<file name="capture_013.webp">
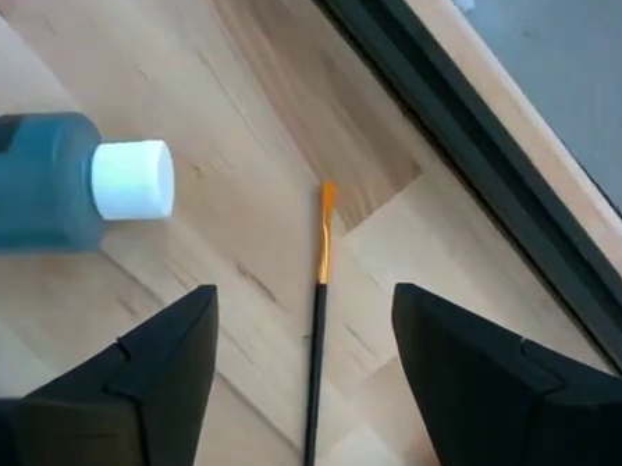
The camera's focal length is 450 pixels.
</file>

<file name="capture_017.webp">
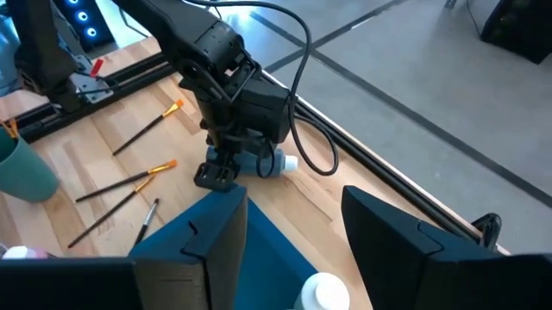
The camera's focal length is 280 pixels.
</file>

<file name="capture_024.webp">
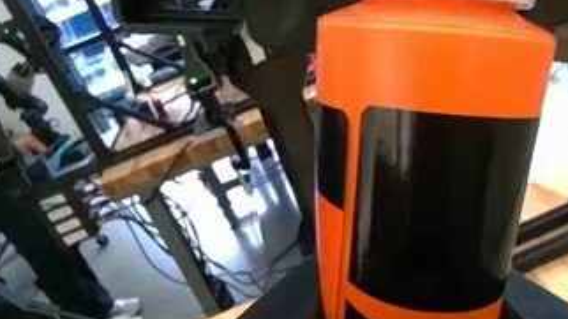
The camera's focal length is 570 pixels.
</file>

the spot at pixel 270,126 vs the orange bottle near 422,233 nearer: The orange bottle near 422,233.
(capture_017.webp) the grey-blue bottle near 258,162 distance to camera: 47 cm.
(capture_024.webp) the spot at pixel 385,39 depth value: 7 cm.
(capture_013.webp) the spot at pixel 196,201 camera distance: 18 cm.
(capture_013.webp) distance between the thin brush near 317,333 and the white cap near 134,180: 10 cm.
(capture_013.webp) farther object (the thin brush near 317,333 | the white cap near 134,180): The thin brush.
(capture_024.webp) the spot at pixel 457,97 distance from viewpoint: 7 cm.
